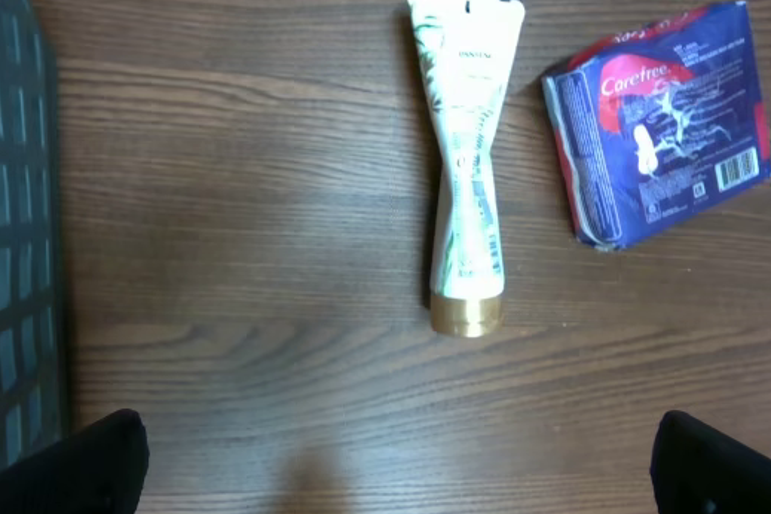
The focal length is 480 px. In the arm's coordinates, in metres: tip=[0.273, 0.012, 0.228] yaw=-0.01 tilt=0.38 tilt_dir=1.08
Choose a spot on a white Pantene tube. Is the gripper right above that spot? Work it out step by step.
White Pantene tube: pixel (467, 28)
Where the gripper would land: (326, 275)
Offset right in the picture ≈ 0.081 m
Offset up in the picture ≈ 0.151 m
Picture right, in the arm's axes = (cos(yaw), sin(yaw)) = (cos(-0.01), sin(-0.01)) = (1.000, -0.010)
Picture up, in the arm's axes = (-sin(yaw), cos(yaw)) = (0.010, 1.000)
Move = offset right × picture right + offset up × picture up = 0.081 × (1.000, -0.010) + 0.151 × (0.010, 1.000) = (0.083, 0.150) m
Target = tip + move = (0.273, 0.012) + (0.083, 0.150) = (0.356, 0.162) m
Length of the move = √(0.083² + 0.150²) = 0.171 m
Lined up (within 0.02 m)? 0.171 ≥ 0.02, so no
